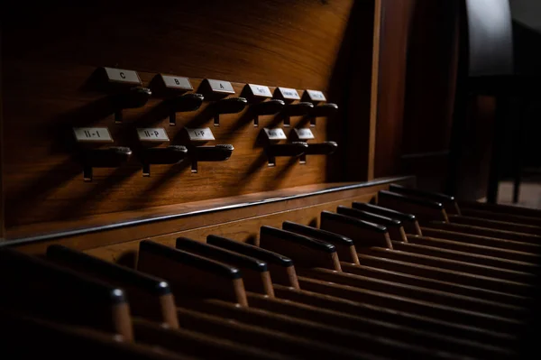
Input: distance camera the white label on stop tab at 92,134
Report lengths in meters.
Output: 1.082 meters from the camera.
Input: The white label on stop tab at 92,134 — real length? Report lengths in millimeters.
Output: That's around 50 millimeters.
